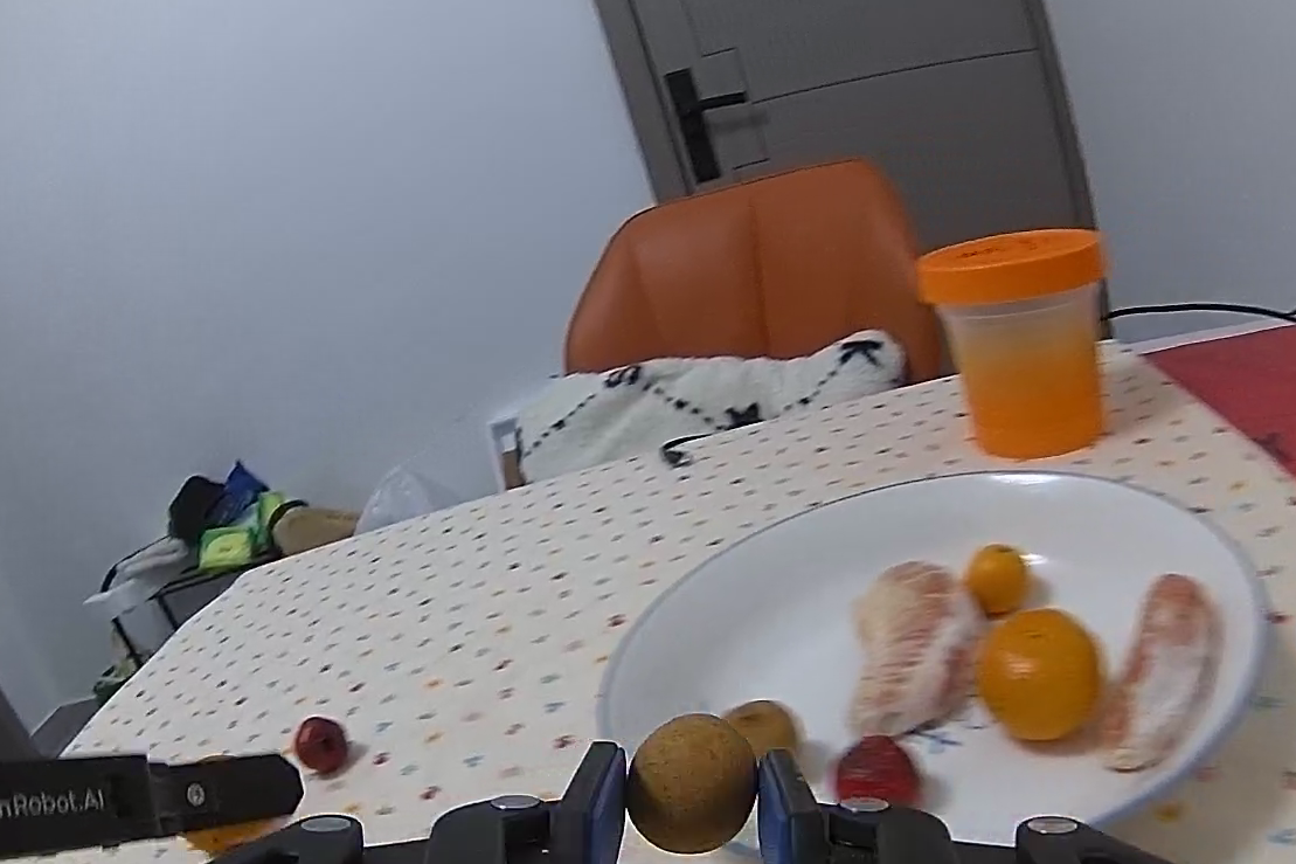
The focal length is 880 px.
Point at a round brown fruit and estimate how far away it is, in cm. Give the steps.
Position in the image: (692, 779)
Endpoints: (690, 714), (690, 854)
Span in pixels = 854 - 714 = 140 px
True span ~ 2.2 cm
Depth = focal length * true span / span in pixels = 880 * 2.2 / 140 = 13.8 cm
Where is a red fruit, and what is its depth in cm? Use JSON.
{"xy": [875, 769], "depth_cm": 22.5}
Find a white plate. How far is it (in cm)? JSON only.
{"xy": [1083, 498], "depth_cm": 29.9}
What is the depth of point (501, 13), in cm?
148.7
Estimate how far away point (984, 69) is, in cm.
149.1
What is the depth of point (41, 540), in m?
2.025
